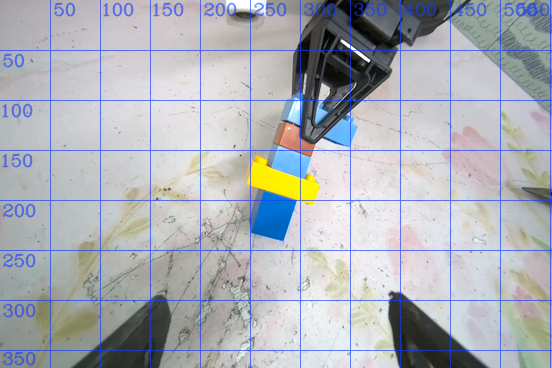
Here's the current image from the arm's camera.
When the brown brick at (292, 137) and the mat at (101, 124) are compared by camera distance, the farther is the mat.
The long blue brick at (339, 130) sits 20.0 cm from the camera.
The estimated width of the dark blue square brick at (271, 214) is 3.6 cm.
